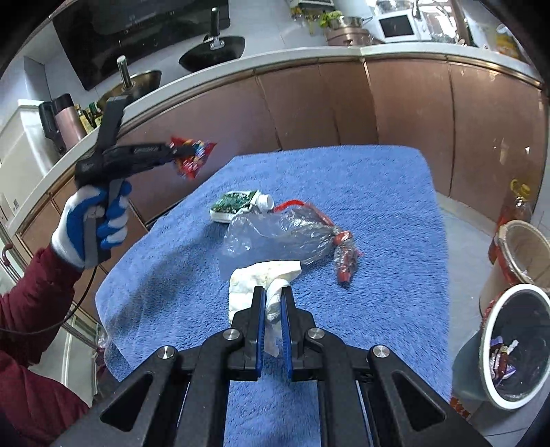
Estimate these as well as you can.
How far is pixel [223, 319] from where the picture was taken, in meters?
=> The distance from the camera to pixel [223, 319] is 0.225 m.
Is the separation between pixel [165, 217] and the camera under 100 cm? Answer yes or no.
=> Yes.
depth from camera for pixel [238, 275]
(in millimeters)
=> Relative to the camera, pixel [238, 275] sits at a depth of 136 mm.
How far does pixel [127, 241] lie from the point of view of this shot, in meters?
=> Along the camera's viewing axis, pixel [127, 241] is 0.632 m out.
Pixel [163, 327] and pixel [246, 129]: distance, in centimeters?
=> The distance separating pixel [163, 327] and pixel [246, 129] is roughly 65.9 cm.
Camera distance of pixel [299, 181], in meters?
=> The distance from the camera to pixel [299, 181] is 0.417 m.
